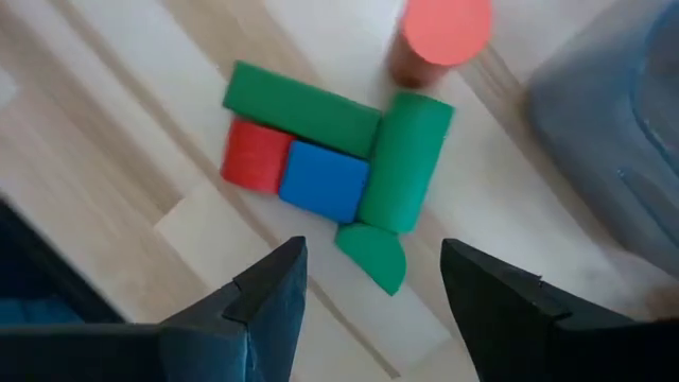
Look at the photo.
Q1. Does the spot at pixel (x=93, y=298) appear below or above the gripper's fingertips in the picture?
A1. Below.

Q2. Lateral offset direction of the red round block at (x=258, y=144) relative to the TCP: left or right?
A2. Left.

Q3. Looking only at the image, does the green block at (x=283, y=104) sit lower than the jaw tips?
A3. No.

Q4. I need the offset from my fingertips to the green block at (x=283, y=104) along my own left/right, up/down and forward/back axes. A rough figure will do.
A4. Left by 4 cm / up by 4 cm / forward by 7 cm.

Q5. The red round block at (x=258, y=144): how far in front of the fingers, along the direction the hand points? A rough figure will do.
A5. 6 cm.

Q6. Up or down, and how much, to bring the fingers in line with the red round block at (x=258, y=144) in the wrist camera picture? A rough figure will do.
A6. Up by 2 cm.

